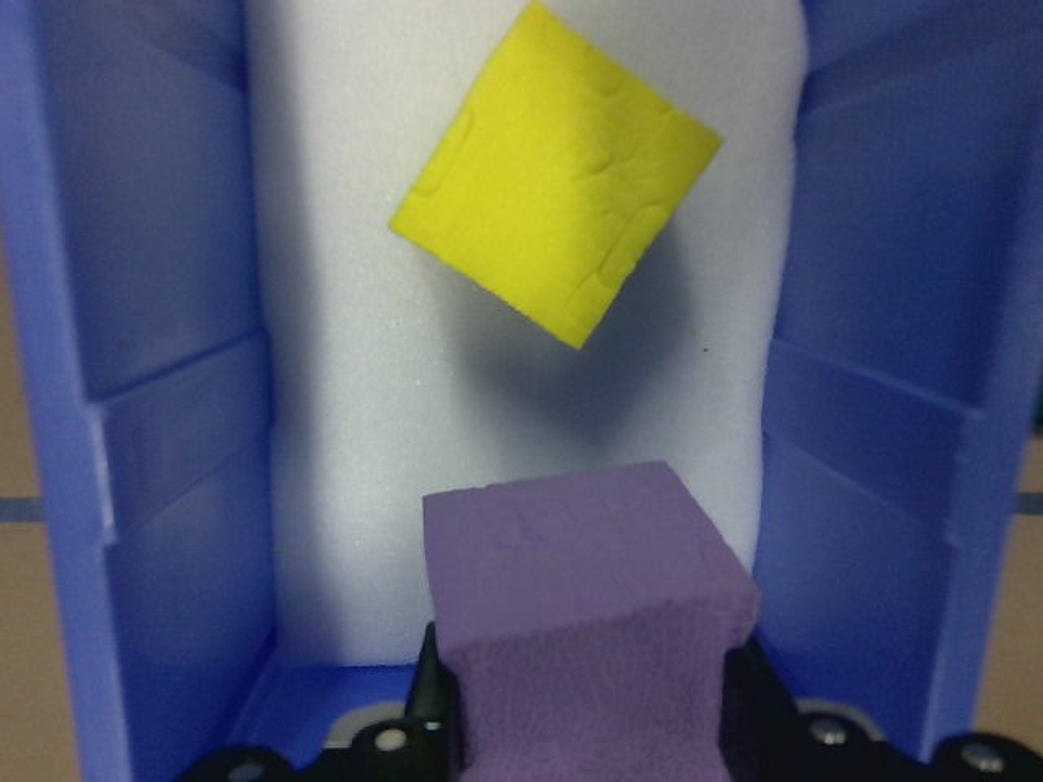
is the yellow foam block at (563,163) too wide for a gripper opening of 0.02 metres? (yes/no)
yes
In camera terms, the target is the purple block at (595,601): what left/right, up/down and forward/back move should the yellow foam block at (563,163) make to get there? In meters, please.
right by 0.004 metres, then down by 0.092 metres, then back by 0.043 metres
